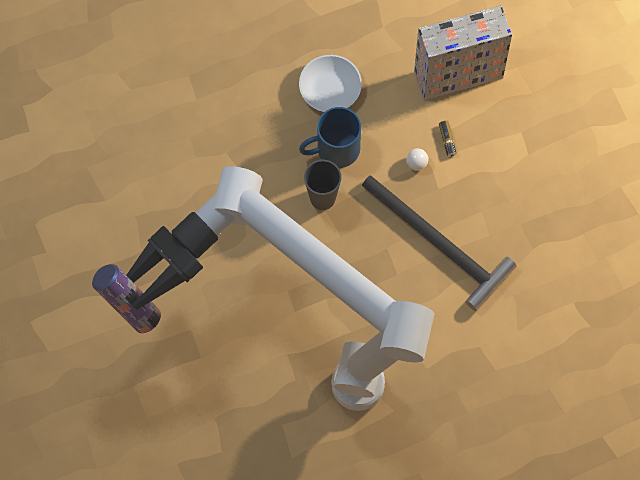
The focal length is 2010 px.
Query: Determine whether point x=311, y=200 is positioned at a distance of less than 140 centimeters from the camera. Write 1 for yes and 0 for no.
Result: 0
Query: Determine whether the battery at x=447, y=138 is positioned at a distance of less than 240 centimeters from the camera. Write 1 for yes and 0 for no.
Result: 0
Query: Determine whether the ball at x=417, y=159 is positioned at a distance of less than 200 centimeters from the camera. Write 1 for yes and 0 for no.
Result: 0
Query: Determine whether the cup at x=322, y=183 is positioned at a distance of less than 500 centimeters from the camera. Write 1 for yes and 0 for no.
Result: 1
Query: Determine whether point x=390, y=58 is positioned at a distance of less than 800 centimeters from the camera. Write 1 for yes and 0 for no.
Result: 1
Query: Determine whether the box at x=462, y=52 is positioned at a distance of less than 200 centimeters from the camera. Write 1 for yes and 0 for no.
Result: 0
